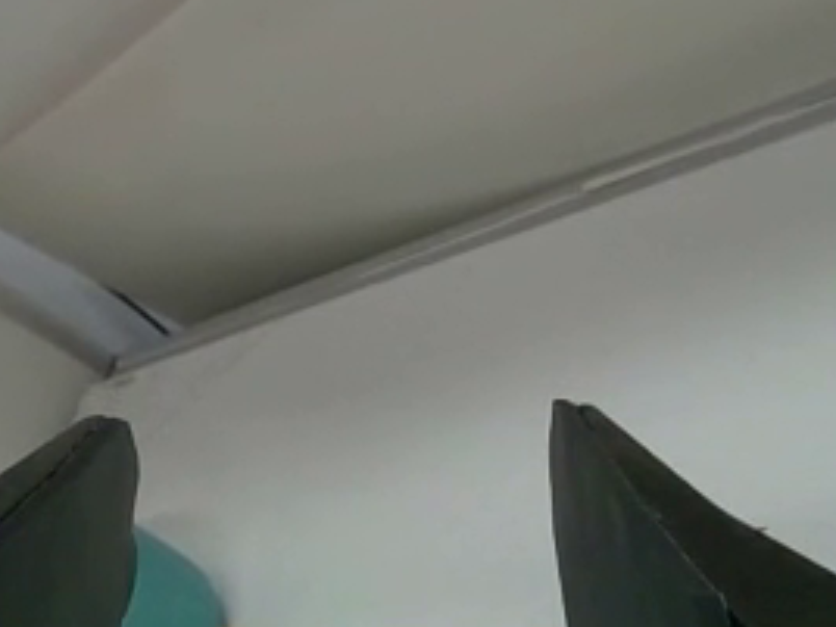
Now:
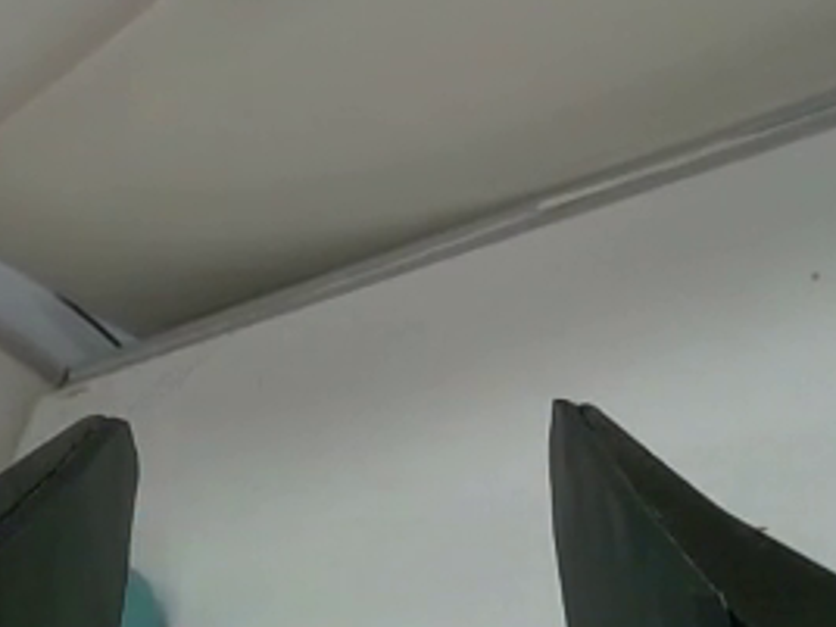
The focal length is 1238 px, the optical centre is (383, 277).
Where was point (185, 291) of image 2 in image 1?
[228, 278]
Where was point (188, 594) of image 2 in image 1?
[245, 586]
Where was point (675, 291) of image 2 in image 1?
[728, 273]
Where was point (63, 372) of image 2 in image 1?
[111, 362]
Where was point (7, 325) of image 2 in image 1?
[52, 316]
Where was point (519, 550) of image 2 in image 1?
hidden
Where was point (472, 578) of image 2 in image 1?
[530, 569]
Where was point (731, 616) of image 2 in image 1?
on the gripper
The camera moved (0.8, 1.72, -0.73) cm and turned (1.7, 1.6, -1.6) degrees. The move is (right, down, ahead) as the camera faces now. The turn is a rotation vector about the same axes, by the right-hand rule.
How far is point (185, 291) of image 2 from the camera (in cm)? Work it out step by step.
In image 1: (228, 278)
Lens distortion: small
With the camera's turn undone = (228, 278) rotated by (-1.7, -1.6, 1.6) degrees = (192, 310)
Disparity in y = 310 − 291 = 19 px
Pixels from centre = 310 − 277 = 33 px
Depth = (focal length × move down − pixels from centre × move ahead) / disparity = (1238 × 1.72 − 33 × (-0.73)) / 19 = (2129.36 − (-24.09)) / 19 = 2153.45 / 19 = 113.3 cm
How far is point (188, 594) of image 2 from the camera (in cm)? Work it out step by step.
In image 1: (245, 586)
Lens distortion: small
With the camera's turn undone = (245, 586) rotated by (-1.7, -1.6, 1.6) degrees = (199, 622)
Disparity in y = 622 − 594 = 28 px
Pixels from centre = 622 − 277 = 345 px
Depth = (focal length × move down − pixels from centre × move ahead) / disparity = (1238 × 1.72 − 345 × (-0.73)) / 28 = (2129.36 − (-251.85)) / 28 = 2381.21 / 28 = 85.0 cm
